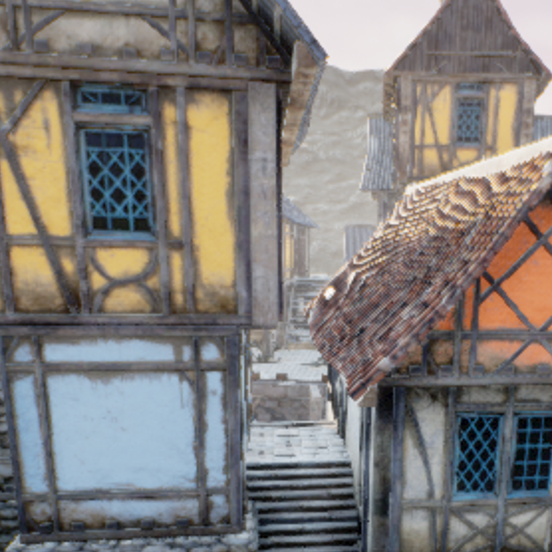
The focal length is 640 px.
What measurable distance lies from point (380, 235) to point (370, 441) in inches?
267

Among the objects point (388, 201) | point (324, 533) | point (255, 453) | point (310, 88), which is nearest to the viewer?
point (310, 88)

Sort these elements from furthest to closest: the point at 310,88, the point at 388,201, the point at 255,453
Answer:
1. the point at 388,201
2. the point at 255,453
3. the point at 310,88

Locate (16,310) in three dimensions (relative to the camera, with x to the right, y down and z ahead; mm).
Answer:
(-3226, 546, 8720)

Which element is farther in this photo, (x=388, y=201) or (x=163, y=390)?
(x=388, y=201)

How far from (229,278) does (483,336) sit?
342 cm

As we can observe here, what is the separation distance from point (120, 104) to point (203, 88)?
1.02m

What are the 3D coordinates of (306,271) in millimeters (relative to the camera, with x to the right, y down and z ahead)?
(2123, -24, 41049)

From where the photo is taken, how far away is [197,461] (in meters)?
8.76

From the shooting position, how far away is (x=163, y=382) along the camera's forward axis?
28.5ft

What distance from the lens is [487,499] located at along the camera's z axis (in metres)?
8.60

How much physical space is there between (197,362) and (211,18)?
4.12 meters

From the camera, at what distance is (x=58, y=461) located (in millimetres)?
8736

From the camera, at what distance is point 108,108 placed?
862 centimetres

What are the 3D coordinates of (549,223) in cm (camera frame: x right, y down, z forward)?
(346, -64, 792)

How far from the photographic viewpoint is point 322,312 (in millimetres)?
13541

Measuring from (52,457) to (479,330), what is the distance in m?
5.93

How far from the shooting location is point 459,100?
2024 cm

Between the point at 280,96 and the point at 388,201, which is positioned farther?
the point at 388,201

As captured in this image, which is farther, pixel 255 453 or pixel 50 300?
pixel 255 453

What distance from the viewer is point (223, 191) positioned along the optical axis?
8.67 m

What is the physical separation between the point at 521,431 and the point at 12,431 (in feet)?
22.9

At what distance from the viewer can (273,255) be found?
872 cm
